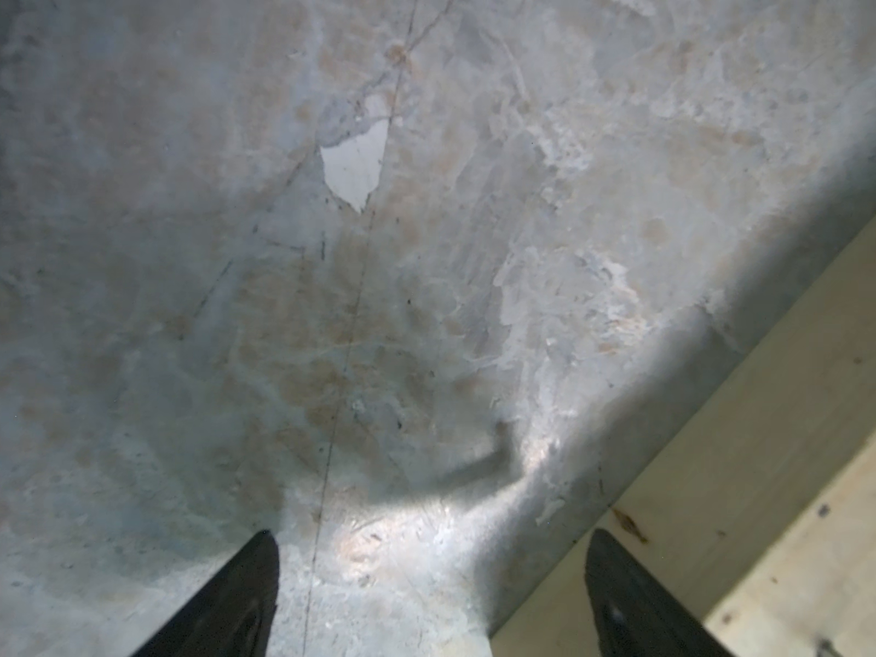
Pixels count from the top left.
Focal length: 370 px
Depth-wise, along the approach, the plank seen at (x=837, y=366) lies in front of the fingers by 2.2 cm.
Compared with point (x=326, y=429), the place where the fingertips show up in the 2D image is lower.
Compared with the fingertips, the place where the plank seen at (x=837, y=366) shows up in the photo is higher.
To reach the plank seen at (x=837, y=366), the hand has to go right.
